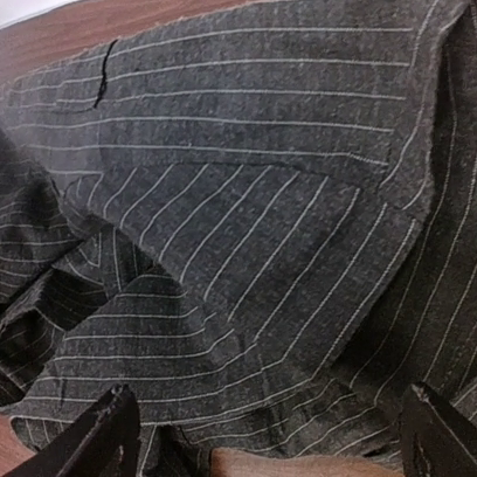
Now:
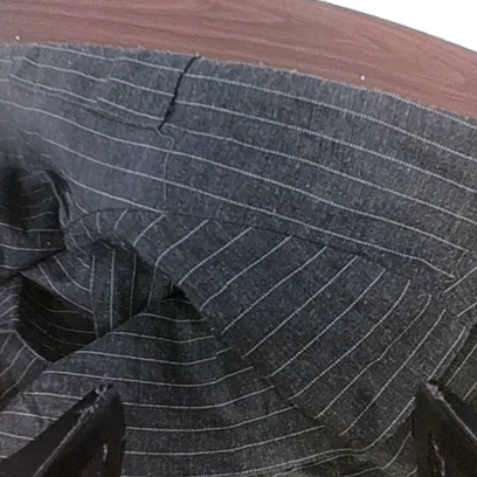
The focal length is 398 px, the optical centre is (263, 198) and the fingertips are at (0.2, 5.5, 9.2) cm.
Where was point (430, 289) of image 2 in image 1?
[359, 183]
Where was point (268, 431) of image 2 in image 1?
[244, 369]
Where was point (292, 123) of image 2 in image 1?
[188, 62]
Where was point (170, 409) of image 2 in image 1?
[165, 359]
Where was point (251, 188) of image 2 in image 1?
[163, 130]
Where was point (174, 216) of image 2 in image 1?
[111, 173]
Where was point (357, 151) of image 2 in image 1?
[244, 64]
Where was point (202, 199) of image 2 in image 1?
[130, 152]
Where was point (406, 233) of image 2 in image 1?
[325, 131]
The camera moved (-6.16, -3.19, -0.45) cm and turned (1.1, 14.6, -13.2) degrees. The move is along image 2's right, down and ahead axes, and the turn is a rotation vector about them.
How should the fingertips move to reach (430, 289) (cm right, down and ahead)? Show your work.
Match in image 1: (359, 183)
Lens distortion: large, but it mostly cancels out here
With the camera's turn undone = (359, 183) rotated by (-1.1, -14.6, 13.2) degrees = (257, 201)
Disparity in x = 257 - 430 = -173 px
Pixels from centre = 257 - 263 = -6 px
Depth = (focal length * move right - pixels from centre * move ahead) / disparity = (398 * (-6.16) - (-6) * (-0.45)) / (-173) = (-2451.68 - 2.7) / (-173) = -2454.38 / (-173) = 14.2 cm
Right of the camera ~ 6.5 cm
Down from the camera ~ 3.5 cm
From the fingertips = (right, down, depth) - fingertips = (6.5, 3.5, 14.2) - (0.2, 5.5, 9.2) = (6.3, -2.0, 5.0) cm
Would closing now pinch that exact spot? no
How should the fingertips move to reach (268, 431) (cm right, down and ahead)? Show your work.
Match in image 1: (244, 369)
Lens distortion: large, but it mostly cancels out here
With the camera's turn undone = (244, 369) rotated by (-1.1, -14.6, 13.2) degrees = (96, 367)
Disparity in x = 96 - 268 = -172 px
Pixels from centre = 96 - 263 = -167 px
Depth = (focal length * move right - pixels from centre * move ahead) / disparity = (398 * (-6.16) - (-167) * (-0.45)) / (-172) = (-2451.68 - 75.15) / (-172) = -2526.83 / (-172) = 14.7 cm
Right of the camera ~ 0.2 cm
Down from the camera ~ 9.8 cm
From the fingertips = (right, down, depth) - fingertips = (0.2, 9.8, 14.7) - (0.2, 5.5, 9.2) = (0.0, 4.3, 5.5) cm
Would closing now pinch that exact spot? no
